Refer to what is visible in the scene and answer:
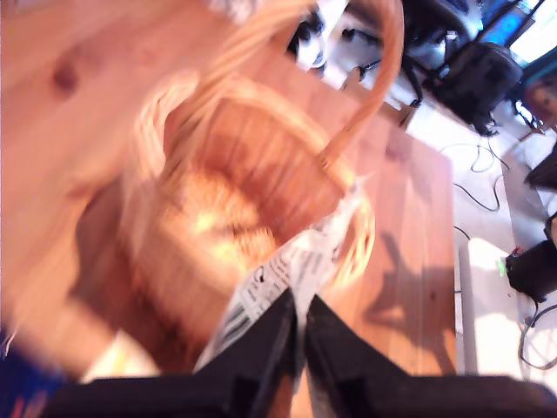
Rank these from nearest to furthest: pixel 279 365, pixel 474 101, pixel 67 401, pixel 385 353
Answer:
1. pixel 67 401
2. pixel 279 365
3. pixel 385 353
4. pixel 474 101

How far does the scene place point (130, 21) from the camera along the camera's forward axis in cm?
53.3

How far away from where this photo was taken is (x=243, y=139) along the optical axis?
40.1 centimetres

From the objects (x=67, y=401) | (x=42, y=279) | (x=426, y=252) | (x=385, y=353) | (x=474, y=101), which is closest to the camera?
(x=67, y=401)

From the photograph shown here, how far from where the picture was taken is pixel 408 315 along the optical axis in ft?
1.485

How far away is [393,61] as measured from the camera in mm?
266

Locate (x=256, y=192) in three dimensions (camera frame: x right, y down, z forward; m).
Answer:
(-0.031, -0.024, 0.436)

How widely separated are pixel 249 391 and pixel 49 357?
283 millimetres

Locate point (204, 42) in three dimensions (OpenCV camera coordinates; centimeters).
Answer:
(-11.6, -25.0, 57.8)

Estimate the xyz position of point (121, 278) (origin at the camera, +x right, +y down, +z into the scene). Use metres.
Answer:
(-0.139, 0.055, 0.337)

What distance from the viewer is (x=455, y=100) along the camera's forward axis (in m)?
2.718

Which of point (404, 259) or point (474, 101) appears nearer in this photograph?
point (404, 259)

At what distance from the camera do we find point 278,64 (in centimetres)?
63.2

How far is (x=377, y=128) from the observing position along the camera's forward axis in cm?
65.4

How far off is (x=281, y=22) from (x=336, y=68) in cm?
212.3

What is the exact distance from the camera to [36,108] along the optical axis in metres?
0.394

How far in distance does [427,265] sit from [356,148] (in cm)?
20.0

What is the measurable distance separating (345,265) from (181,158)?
0.455ft

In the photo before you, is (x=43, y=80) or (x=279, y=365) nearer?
(x=279, y=365)

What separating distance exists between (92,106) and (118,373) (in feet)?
0.992

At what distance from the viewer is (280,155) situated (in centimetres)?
40.5

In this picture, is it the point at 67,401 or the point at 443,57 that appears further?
the point at 443,57

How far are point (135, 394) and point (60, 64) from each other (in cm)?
48.5
